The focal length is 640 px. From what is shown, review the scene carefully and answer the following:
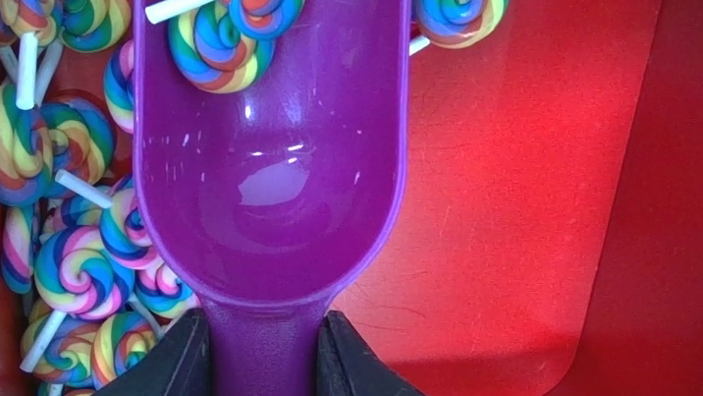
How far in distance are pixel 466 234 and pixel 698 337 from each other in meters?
0.08

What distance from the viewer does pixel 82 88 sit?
168mm

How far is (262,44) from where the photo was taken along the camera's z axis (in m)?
0.14

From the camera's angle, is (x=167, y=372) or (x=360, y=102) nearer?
(x=167, y=372)

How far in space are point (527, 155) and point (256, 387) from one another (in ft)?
0.47

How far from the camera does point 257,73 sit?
0.449ft

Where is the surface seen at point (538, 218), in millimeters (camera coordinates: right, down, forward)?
(66, 8, 238)

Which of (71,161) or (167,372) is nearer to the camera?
(167,372)

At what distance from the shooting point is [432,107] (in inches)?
8.46

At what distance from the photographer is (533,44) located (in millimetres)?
220

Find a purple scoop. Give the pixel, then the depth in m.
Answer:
(274, 177), 0.138 m

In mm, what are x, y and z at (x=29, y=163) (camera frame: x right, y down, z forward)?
(-79, -9, 146)

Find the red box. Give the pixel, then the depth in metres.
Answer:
[525,222], 0.238 metres

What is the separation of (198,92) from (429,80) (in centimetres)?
9.5

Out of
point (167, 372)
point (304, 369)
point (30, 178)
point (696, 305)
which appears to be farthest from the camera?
point (696, 305)

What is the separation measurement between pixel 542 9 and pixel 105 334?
0.551 ft

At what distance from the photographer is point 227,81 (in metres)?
0.14

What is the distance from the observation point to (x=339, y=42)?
13.8 centimetres

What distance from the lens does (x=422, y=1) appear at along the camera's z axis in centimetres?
16.9
